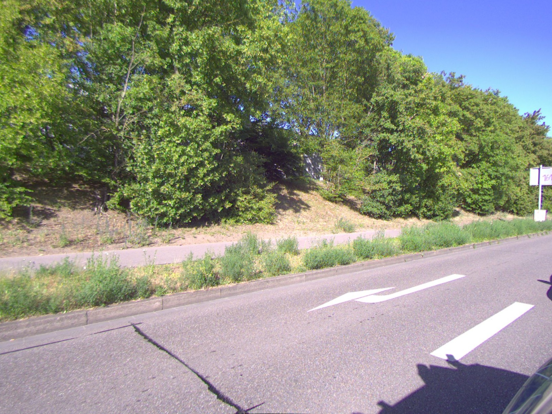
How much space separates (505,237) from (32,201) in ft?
58.5

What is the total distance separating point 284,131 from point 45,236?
12.2 metres

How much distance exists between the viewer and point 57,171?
9754 mm

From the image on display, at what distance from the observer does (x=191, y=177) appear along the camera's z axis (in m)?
10.3

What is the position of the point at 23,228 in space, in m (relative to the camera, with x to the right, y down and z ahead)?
(-6.23, 0.52, 8.37)

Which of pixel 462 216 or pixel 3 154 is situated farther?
pixel 462 216

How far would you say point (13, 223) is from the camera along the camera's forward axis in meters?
8.45

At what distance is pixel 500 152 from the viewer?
1084 inches

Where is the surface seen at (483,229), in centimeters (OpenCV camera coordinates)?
(839, 87, 1398)

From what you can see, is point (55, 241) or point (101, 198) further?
point (101, 198)

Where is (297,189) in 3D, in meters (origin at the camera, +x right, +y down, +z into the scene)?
(1.17, -0.91, 18.41)

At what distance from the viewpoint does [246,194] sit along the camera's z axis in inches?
510

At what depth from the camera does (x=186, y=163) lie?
999cm

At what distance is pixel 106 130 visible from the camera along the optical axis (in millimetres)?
9974

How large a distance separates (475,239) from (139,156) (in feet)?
41.2

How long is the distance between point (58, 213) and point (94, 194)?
3.50ft

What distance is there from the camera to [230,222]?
1213 centimetres

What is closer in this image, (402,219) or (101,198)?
(101,198)

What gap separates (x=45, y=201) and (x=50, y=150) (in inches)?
58.4

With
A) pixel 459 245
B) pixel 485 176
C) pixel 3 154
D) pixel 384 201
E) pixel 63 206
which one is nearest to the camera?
pixel 3 154

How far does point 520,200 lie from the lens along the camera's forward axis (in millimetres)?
34731

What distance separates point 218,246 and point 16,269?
485cm

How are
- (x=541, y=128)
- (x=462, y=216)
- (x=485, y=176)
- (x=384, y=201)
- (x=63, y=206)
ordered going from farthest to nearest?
(x=541, y=128), (x=485, y=176), (x=462, y=216), (x=384, y=201), (x=63, y=206)
